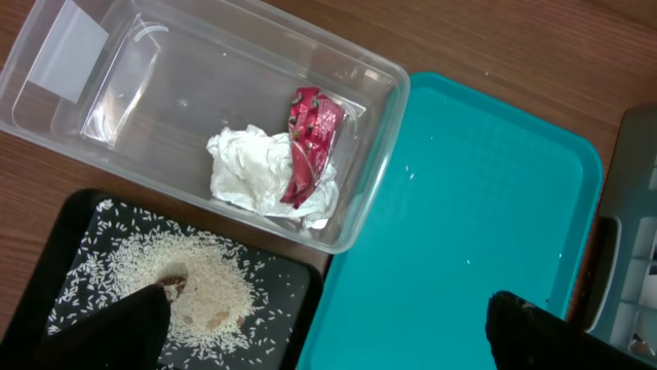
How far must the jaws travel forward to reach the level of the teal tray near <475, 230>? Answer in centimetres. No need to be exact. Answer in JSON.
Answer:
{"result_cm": 28}
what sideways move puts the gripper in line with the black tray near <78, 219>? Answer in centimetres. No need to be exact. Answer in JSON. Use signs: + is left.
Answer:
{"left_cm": 27}
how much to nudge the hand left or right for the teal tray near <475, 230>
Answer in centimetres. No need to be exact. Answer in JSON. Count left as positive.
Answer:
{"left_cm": -18}
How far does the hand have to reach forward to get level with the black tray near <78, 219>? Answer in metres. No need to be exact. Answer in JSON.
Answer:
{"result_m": 0.23}
